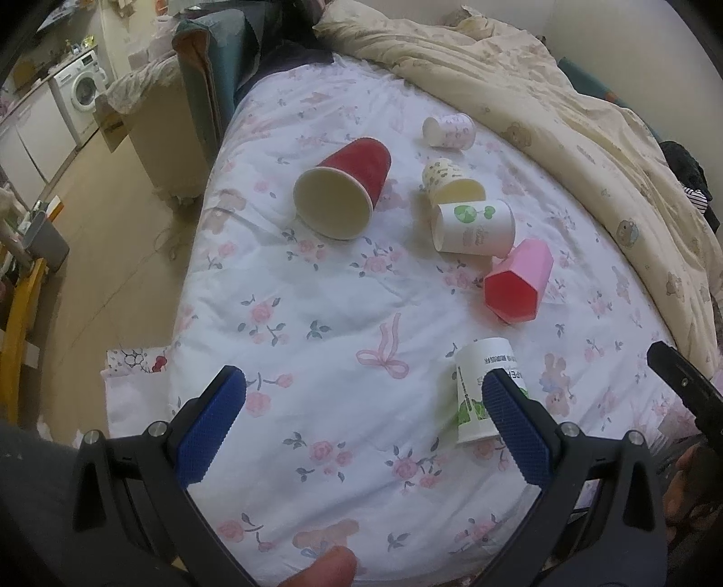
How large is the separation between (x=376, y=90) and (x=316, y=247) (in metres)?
0.438

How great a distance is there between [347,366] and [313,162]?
272 mm

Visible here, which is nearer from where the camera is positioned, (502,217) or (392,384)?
(392,384)

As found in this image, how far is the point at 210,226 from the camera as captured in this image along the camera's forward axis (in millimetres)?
272

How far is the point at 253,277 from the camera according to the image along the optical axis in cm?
25.4

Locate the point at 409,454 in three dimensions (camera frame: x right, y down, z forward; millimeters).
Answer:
(38, 137, 201)

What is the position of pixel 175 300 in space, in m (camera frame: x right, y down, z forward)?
(-0.584, 0.034, 0.722)

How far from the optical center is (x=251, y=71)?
0.389m

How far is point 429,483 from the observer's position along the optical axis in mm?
188

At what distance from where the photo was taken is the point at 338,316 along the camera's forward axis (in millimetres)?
254

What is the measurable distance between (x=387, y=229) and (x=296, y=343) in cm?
16.3

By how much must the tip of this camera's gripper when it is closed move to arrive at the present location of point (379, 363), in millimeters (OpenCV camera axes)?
(14, 29, 106)

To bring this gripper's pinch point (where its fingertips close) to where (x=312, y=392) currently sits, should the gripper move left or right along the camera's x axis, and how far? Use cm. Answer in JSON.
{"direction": "left", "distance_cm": 4.1}

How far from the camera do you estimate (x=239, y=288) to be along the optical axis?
0.244 meters

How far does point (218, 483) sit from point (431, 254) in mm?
303

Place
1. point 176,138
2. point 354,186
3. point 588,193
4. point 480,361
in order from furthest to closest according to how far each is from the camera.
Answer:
point 176,138 > point 588,193 > point 354,186 > point 480,361

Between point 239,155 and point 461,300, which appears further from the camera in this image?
point 239,155

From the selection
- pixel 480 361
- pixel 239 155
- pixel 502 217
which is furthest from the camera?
pixel 239 155

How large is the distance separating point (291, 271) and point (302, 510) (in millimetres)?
218

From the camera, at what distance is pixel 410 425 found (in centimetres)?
21.4

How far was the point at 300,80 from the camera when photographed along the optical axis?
463 mm

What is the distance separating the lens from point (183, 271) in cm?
76.4

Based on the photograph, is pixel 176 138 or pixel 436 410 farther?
pixel 176 138

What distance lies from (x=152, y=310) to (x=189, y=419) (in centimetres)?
87.4

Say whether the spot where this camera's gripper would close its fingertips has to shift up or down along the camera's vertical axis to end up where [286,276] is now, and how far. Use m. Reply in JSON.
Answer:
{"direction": "up", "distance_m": 0.048}

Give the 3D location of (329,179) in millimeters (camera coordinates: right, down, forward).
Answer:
(-31, -102, 241)

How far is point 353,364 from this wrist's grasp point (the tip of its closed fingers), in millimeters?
106
